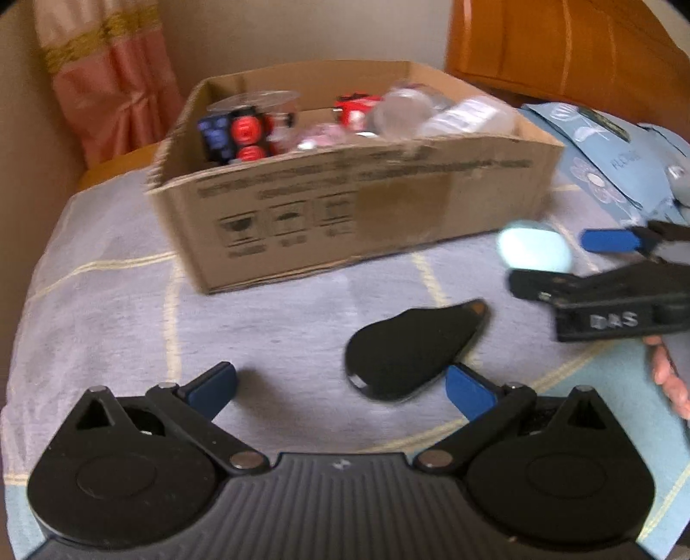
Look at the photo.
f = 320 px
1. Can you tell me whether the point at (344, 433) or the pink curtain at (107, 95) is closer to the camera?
point at (344, 433)
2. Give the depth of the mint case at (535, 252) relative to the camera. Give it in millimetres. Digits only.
176
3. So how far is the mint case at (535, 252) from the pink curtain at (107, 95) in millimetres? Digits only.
660
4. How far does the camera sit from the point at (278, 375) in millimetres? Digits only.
149
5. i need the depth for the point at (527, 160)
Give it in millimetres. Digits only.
163
